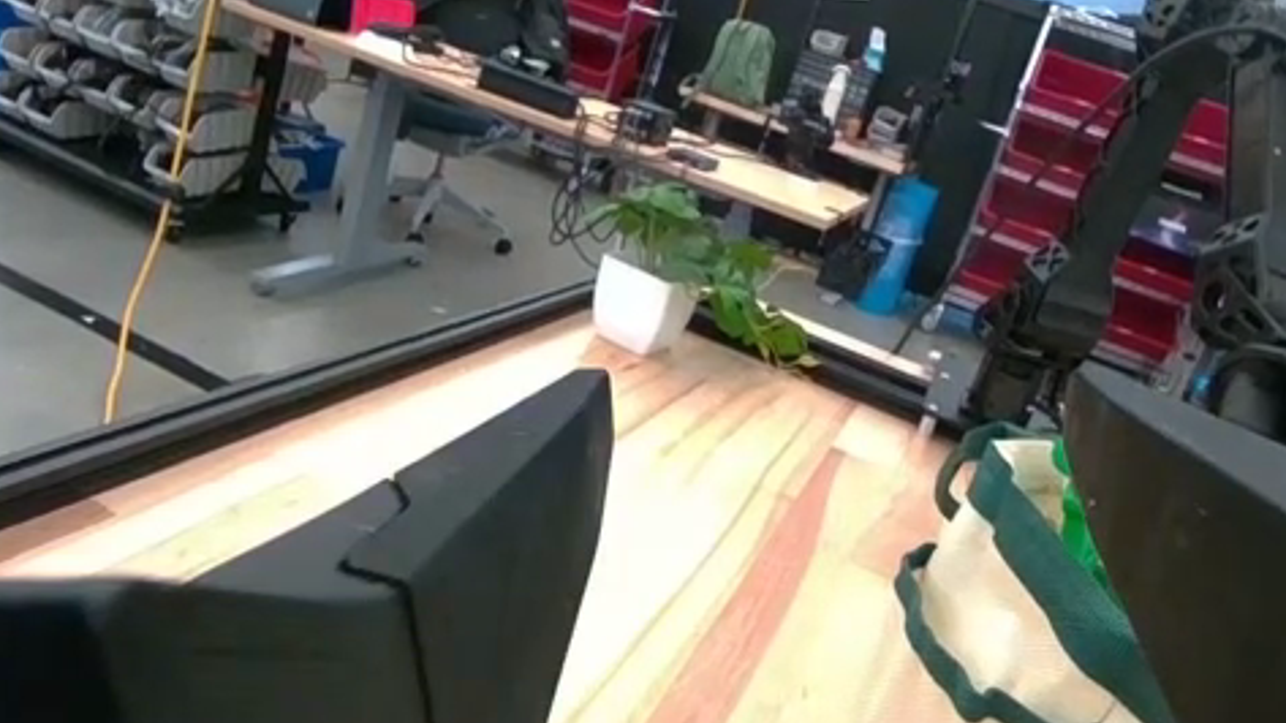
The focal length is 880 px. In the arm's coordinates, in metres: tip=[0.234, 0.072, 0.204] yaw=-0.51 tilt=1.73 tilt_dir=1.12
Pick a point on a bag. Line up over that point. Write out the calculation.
Bag: at (1015, 621)
Where the gripper would land: below the picture
Offset right in the picture ≈ 0.098 m
Offset up in the picture ≈ 0.135 m
Picture right, in the arm's axes = (cos(yaw), sin(yaw)) = (cos(-0.51), sin(-0.51)) = (0.873, -0.488)
Picture up, in the arm's axes = (-sin(yaw), cos(yaw)) = (0.488, 0.873)
Move = offset right × picture right + offset up × picture up = 0.098 × (0.873, -0.488) + 0.135 × (0.488, 0.873) = (0.151, 0.070) m
Target = tip + move = (0.234, 0.072) + (0.151, 0.070) = (0.385, 0.142) m
Distance to move = √(0.151² + 0.070²) = 0.166 m
Lined up before the move (within 0.02 m)? 0.166 ≥ 0.02, so no
